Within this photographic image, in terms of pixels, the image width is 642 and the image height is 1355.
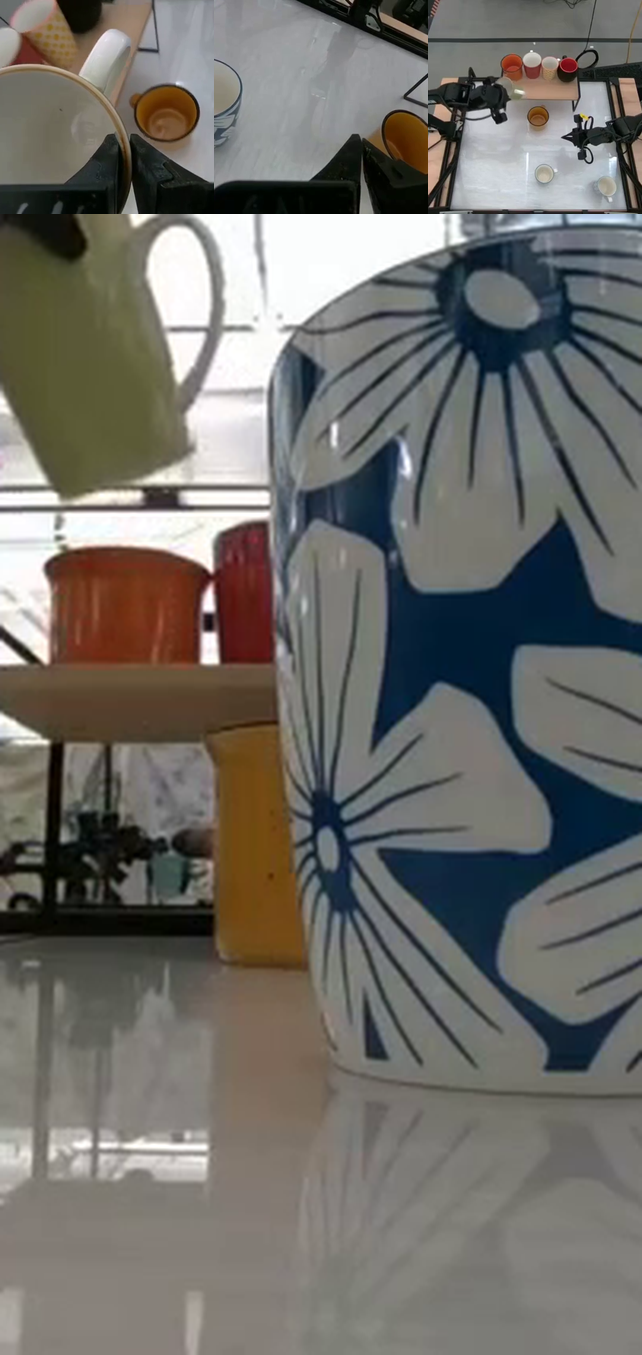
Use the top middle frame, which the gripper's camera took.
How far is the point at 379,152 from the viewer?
0.258 feet

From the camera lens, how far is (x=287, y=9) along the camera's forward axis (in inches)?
20.96

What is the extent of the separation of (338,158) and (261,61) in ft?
1.22

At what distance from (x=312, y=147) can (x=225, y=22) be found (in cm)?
33.1

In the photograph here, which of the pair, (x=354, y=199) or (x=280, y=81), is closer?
(x=354, y=199)

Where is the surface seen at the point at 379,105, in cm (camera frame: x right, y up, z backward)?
(13.5, 0.3, -43.9)

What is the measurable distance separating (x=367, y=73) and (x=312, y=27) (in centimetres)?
19.3

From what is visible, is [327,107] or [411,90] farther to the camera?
[411,90]

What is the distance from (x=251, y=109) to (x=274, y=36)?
0.21 meters

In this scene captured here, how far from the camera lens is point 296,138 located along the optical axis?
13.17 inches

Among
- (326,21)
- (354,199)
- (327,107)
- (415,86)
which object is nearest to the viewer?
(354,199)

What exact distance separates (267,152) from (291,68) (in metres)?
0.19

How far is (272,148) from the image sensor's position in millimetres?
313

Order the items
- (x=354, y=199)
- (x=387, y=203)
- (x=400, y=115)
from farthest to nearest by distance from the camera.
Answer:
(x=400, y=115) > (x=387, y=203) > (x=354, y=199)

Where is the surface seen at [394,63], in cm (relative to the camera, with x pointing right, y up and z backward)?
(22.0, 13.0, -55.6)

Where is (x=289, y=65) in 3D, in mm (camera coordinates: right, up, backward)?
(-67, 88, -422)

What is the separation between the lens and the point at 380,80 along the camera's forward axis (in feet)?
1.61

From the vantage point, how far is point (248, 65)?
38.9 centimetres

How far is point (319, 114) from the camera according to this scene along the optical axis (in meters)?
0.38

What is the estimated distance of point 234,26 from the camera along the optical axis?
436 mm

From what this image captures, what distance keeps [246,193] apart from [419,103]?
1.727 ft

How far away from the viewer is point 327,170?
0.07 meters

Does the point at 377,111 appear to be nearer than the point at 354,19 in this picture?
Yes
